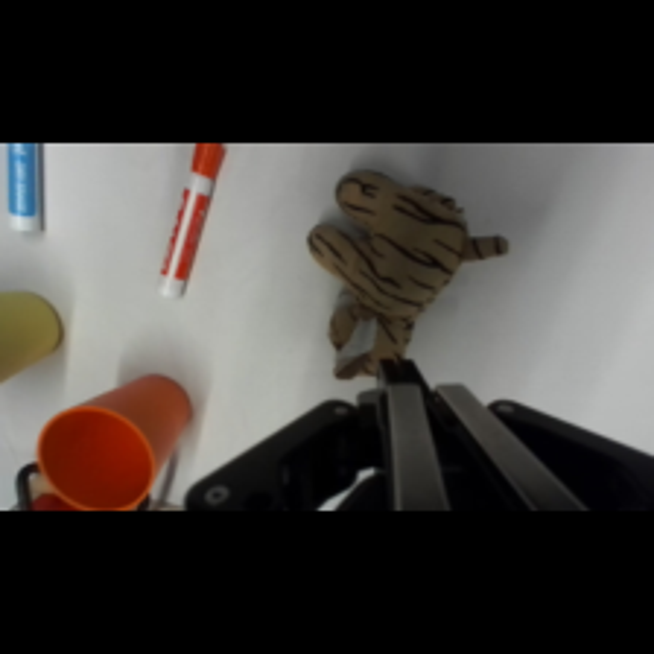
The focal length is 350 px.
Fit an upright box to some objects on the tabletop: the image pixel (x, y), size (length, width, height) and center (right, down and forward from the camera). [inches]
striped tiger plush toy: [416, 243], [5.1, 3.8, 2.6], [1.2, -1.4, 9.5] in
red marker: [182, 252], [4.6, 0.8, 0.6], [-3.9, -3.0, 10.4] in
orange cup: [109, 451], [3.1, 3.1, 3.0], [-5.9, 3.3, 10.7] in

